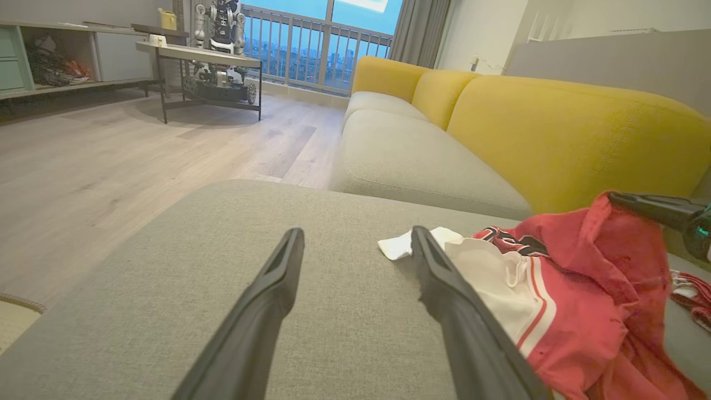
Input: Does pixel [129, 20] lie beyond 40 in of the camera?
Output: Yes.
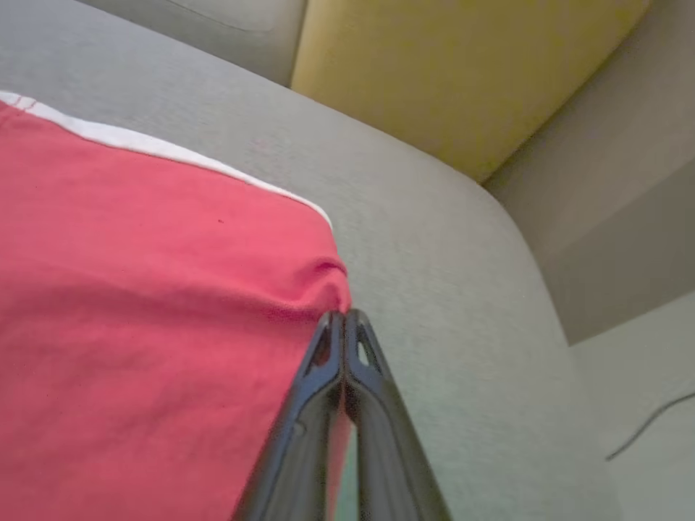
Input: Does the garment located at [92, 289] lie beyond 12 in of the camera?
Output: No.
